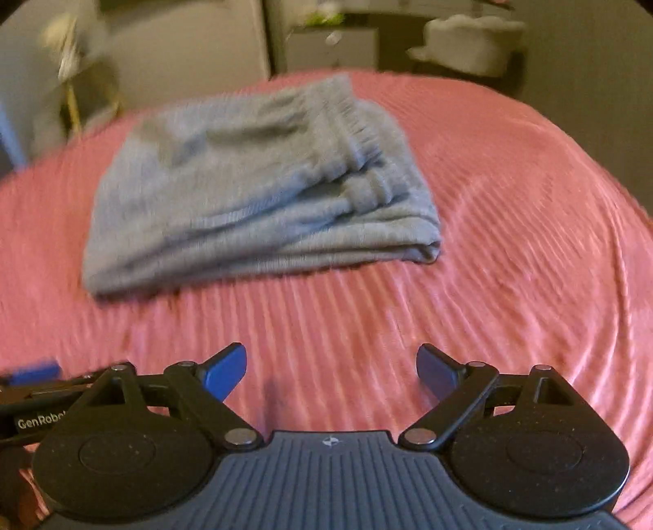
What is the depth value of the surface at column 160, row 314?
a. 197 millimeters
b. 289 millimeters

a

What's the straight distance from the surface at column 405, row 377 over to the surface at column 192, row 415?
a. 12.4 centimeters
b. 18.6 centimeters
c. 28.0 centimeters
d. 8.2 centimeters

a

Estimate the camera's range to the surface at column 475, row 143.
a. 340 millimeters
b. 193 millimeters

a

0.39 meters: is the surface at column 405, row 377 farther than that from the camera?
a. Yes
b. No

b

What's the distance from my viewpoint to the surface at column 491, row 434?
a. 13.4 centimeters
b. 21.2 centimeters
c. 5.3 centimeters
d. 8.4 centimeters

c

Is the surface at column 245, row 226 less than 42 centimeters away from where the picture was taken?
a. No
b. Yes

b

